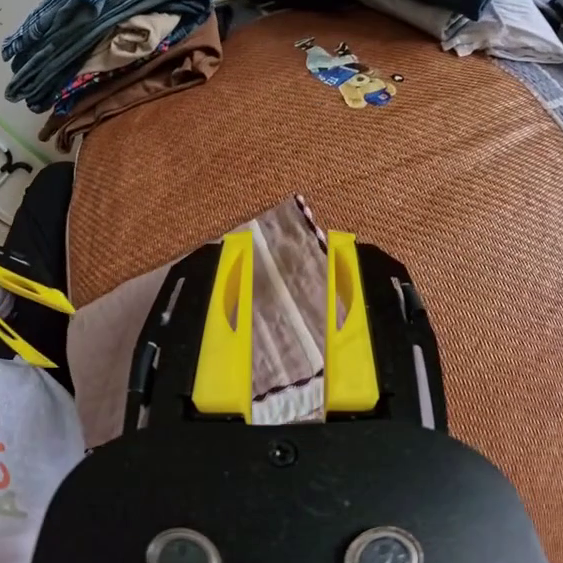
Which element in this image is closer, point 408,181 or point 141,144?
point 408,181

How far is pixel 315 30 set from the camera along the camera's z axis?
0.332 metres

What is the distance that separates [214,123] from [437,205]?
11.05 inches

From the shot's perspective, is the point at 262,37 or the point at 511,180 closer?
the point at 511,180

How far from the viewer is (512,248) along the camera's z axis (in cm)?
21.2

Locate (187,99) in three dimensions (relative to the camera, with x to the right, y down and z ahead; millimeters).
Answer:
(-141, -255, 339)

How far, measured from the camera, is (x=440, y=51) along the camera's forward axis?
27.5cm

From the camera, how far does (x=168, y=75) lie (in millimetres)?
350

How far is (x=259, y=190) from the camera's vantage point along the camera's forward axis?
0.278 m

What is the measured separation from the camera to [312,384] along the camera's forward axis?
8.55 inches

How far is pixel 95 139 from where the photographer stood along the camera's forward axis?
38.3cm

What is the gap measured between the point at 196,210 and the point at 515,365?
1.144ft

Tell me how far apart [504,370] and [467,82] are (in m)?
0.347

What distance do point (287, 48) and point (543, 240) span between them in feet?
1.400

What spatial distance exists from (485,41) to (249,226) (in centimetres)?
43.0

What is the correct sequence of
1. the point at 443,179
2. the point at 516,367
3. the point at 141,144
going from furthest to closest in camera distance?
the point at 141,144 > the point at 443,179 > the point at 516,367

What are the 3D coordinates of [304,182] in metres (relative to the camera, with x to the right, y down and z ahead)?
(0.022, -0.099, 0.270)

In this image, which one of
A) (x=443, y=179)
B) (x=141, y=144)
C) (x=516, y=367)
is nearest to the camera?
(x=516, y=367)

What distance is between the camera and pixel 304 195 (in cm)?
26.7

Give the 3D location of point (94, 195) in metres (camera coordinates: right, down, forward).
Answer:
(-0.270, -0.113, 0.342)

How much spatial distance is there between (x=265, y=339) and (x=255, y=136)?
0.223 metres

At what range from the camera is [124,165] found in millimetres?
335
